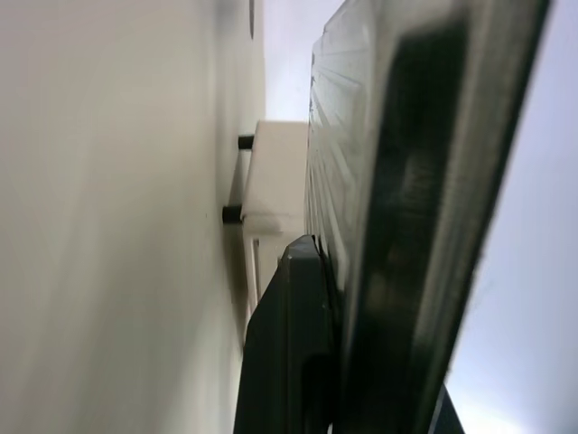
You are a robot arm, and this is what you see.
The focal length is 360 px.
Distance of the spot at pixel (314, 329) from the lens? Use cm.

Approximately 6.0 centimeters.

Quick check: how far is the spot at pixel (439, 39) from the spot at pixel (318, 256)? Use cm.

Approximately 4.5 centimeters.

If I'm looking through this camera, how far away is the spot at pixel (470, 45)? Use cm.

Approximately 4.5 centimeters.

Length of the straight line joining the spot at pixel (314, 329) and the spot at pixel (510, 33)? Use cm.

Approximately 5.0 centimeters.

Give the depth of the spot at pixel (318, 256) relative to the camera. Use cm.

Approximately 7.5 centimeters.

